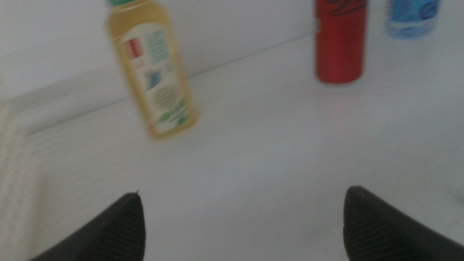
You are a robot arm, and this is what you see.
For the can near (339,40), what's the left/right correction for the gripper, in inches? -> right by 4.3
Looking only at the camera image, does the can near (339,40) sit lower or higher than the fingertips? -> higher
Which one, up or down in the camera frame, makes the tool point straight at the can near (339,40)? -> up
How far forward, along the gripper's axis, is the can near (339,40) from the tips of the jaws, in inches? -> 10.1
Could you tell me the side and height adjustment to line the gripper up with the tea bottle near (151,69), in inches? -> left by 3.4 and up by 0.4
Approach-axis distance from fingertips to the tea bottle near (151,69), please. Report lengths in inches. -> 9.3
